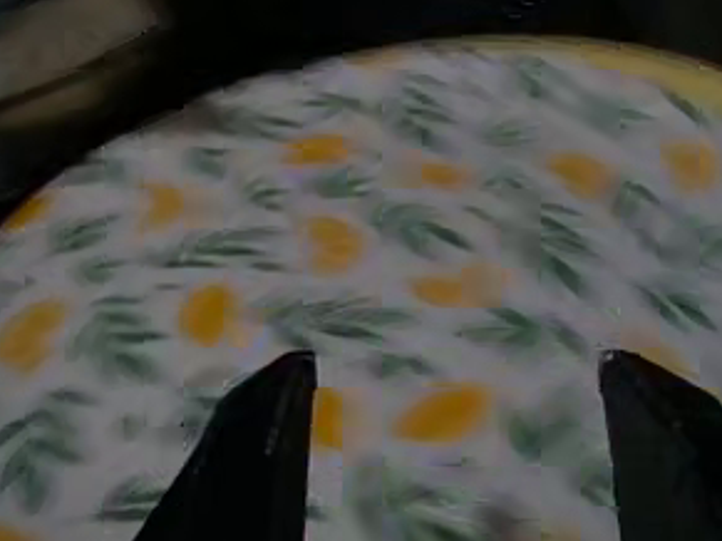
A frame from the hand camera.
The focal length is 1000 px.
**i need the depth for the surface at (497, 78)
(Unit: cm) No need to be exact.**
28 cm

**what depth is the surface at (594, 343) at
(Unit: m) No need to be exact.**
0.19 m

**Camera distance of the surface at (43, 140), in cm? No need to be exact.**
29 cm

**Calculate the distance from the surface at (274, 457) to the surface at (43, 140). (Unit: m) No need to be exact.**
0.23 m

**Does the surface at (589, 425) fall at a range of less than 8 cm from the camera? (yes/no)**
no

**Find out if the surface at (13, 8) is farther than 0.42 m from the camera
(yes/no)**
no

